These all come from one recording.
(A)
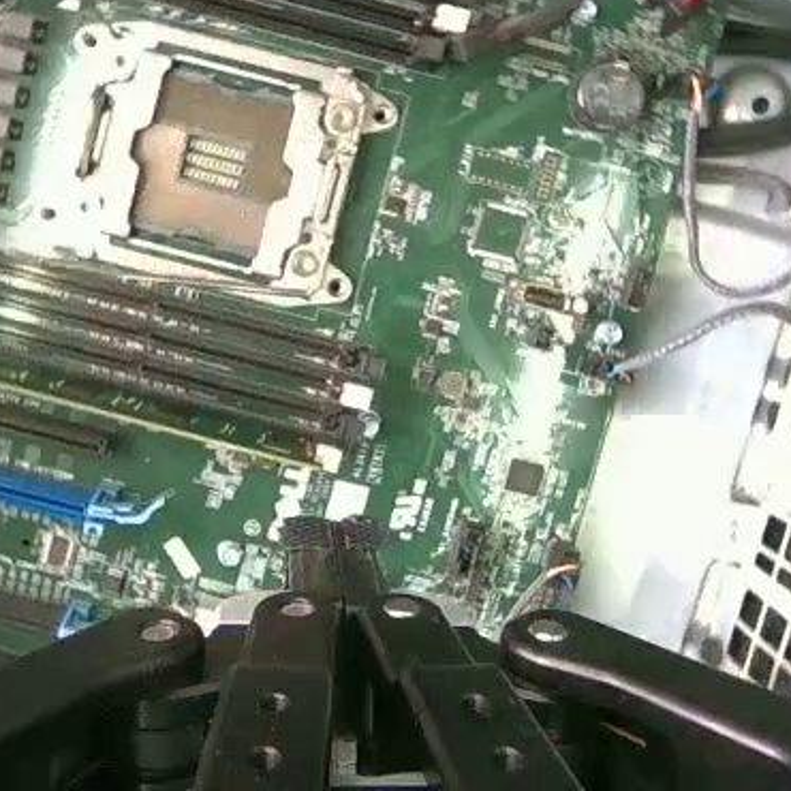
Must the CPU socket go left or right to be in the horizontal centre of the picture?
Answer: right
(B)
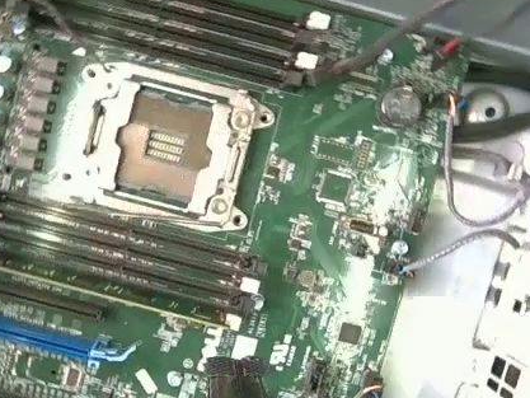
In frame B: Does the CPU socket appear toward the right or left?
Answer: left
